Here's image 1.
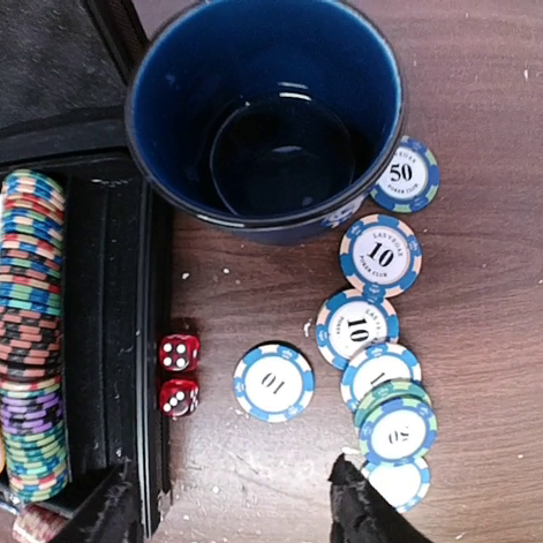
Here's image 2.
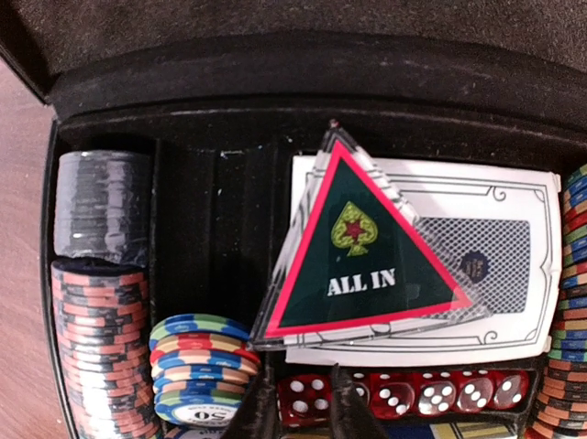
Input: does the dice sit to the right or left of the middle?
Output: right
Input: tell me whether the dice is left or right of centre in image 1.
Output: left
